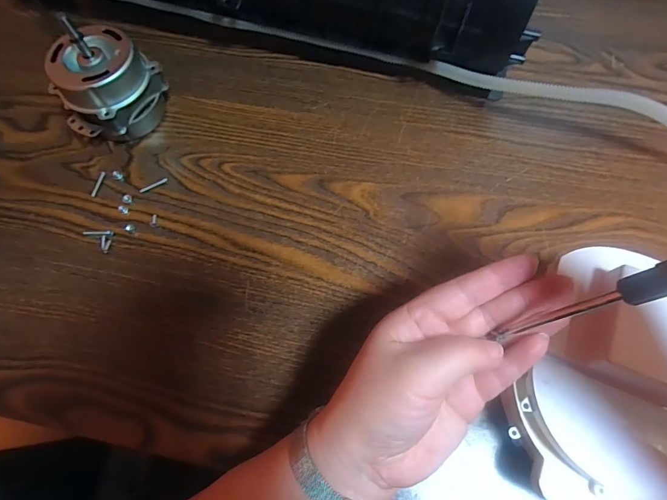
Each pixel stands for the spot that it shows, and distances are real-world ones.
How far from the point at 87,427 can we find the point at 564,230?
0.418 m

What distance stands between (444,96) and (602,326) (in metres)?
0.260

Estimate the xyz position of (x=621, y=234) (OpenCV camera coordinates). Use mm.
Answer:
(245, -13, 317)

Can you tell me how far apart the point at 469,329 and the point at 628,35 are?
41.6 cm

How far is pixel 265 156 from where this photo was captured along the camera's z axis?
0.356m

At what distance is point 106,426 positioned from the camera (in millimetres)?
268

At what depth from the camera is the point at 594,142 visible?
14.02 inches

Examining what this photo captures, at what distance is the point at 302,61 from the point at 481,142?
0.678 feet

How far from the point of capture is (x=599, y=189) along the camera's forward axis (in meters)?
0.337

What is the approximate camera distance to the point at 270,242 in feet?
1.052

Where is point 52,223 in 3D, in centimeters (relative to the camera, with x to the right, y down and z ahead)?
(-25.6, -2.4, 33.0)

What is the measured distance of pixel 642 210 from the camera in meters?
0.324

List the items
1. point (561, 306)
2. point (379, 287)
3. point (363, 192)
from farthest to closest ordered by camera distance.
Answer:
point (363, 192) → point (379, 287) → point (561, 306)

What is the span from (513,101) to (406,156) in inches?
5.09

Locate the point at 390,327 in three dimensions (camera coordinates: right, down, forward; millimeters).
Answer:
(30, 42, 195)

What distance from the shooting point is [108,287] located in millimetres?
304

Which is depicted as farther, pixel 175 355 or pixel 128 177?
pixel 128 177

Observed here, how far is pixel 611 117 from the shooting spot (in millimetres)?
367

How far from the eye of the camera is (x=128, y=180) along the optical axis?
34.5 centimetres

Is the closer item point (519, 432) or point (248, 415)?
point (519, 432)

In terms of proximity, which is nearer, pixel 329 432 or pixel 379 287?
pixel 329 432

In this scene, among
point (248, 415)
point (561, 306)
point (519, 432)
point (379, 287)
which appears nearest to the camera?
point (561, 306)

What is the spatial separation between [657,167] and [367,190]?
265 millimetres
